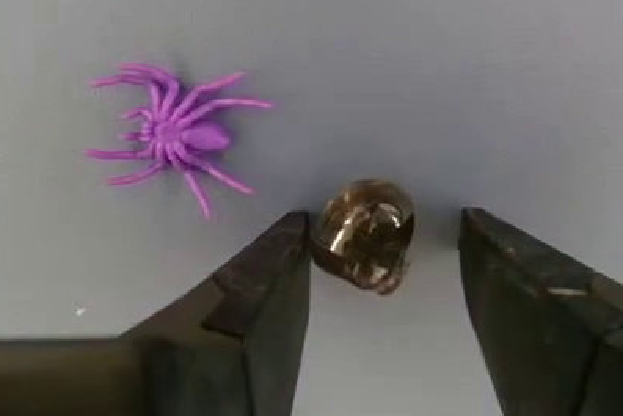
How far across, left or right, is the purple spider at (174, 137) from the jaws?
4 centimetres to the left
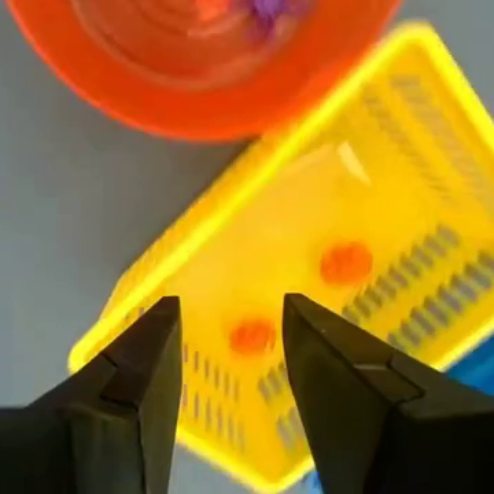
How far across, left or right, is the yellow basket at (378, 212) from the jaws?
8 centimetres to the right
